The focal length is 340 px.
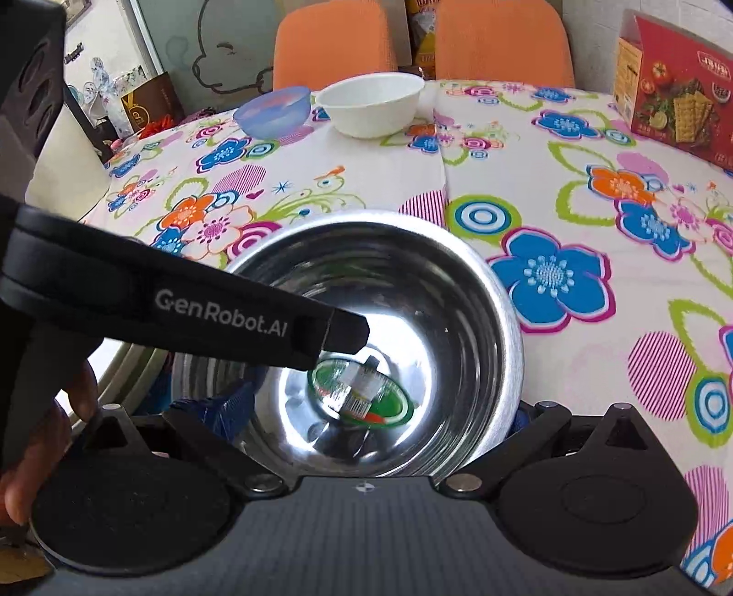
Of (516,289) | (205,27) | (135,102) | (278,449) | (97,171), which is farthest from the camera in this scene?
(135,102)

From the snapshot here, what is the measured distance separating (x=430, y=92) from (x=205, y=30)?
1478 millimetres

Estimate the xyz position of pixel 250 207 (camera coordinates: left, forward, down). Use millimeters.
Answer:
(105, 289, -83)

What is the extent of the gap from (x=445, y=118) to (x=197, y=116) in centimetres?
153.5

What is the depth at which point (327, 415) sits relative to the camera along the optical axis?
142 mm

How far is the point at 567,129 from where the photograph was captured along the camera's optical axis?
11.86 inches

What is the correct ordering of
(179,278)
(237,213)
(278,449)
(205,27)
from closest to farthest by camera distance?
(179,278), (278,449), (237,213), (205,27)

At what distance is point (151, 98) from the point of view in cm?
123.5

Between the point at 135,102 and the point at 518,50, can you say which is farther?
the point at 135,102

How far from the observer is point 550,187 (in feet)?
0.79

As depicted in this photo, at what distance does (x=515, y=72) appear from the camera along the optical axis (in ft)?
2.24

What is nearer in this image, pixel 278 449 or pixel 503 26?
pixel 278 449

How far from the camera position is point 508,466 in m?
0.06

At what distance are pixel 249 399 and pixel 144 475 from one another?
2.95 inches

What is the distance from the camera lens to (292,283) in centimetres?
15.9

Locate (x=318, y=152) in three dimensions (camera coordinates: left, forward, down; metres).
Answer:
(0.050, 0.331, -0.153)

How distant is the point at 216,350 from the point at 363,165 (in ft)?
0.88

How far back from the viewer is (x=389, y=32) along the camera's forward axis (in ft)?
2.24

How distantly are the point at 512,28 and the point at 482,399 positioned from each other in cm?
94.8

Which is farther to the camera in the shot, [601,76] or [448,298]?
[601,76]

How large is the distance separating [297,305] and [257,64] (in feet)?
5.53

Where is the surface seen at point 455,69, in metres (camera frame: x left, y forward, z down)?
(-0.229, 0.718, -0.594)

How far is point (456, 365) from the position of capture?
13.6cm
